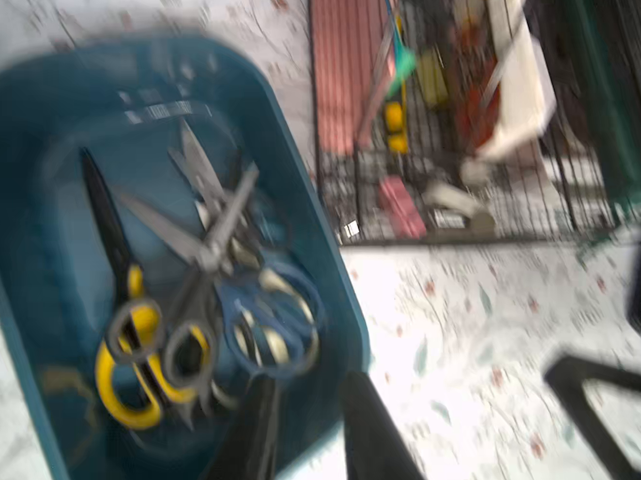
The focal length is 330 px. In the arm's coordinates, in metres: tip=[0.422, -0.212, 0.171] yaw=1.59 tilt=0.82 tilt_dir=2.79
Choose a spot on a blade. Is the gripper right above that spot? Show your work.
Blade: pixel (179, 240)
Spot straight below the gripper: (231, 341)
Offset right in the picture ≈ -0.039 m
Offset up in the picture ≈ 0.064 m
Picture right, in the arm's axes = (cos(yaw), sin(yaw)) = (cos(1.59), sin(1.59)) = (-0.019, 1.000)
Picture up, in the arm's axes = (-sin(yaw), cos(yaw)) = (-1.000, -0.019)
Move = offset right × picture right + offset up × picture up = -0.039 × (-0.019, 1.000) + 0.064 × (-1.000, -0.019) = (-0.063, -0.040) m
Target = tip + move = (0.422, -0.212) + (-0.063, -0.040) = (0.359, -0.252) m
Length of the move = √((-0.063)² + (-0.040)²) = 0.075 m
Lined up (within 0.02 m)? 0.075 ≥ 0.02, so no
